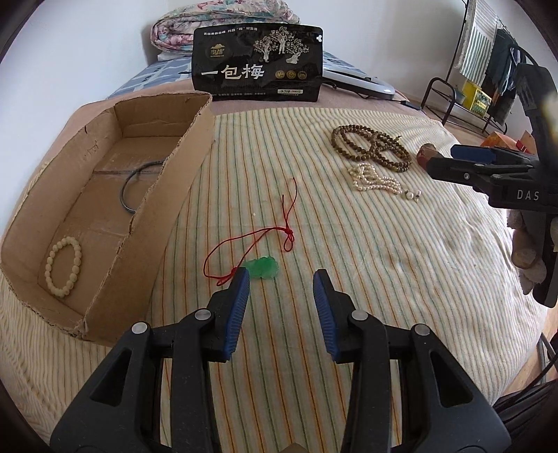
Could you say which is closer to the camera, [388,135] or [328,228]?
[328,228]

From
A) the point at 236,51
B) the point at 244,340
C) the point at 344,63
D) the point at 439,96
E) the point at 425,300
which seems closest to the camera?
the point at 244,340

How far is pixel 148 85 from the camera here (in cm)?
46.3

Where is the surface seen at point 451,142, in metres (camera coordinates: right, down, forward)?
(0.382, -0.173, 0.341)

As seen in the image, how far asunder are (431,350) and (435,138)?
1.464 ft

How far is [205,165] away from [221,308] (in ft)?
0.58

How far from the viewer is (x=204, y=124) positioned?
0.628 feet

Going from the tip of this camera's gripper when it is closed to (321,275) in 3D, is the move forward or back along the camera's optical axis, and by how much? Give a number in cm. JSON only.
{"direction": "back", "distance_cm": 2.2}

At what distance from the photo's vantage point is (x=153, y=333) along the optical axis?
0.220 ft

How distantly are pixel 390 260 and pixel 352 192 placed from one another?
0.259 ft

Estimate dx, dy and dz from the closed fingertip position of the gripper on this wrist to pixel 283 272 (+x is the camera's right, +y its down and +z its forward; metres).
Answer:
(0.003, 0.004, 0.024)

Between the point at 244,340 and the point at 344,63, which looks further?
the point at 344,63

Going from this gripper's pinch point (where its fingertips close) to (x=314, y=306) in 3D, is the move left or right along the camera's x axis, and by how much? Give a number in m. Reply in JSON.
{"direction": "right", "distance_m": 0.024}

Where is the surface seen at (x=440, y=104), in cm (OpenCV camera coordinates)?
(171.4, -123.3, 154.9)

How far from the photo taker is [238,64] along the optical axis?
11.87 inches

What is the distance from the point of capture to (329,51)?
1249 millimetres

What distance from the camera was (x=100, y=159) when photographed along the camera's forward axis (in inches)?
8.15

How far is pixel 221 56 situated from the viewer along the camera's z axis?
0.28 m

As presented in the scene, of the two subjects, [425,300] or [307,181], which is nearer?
[425,300]

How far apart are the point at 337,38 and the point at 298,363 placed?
185.9cm

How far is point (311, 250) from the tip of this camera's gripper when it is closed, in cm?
4.6

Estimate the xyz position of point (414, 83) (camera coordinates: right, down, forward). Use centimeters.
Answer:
(130.4, -131.6, 145.8)

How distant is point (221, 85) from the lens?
318 mm

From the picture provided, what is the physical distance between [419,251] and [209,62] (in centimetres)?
41.5

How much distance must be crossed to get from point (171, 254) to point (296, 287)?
10.0 centimetres

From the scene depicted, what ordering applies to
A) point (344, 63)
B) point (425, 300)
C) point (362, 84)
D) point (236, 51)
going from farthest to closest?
point (344, 63), point (362, 84), point (236, 51), point (425, 300)

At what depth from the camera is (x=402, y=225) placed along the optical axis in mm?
191
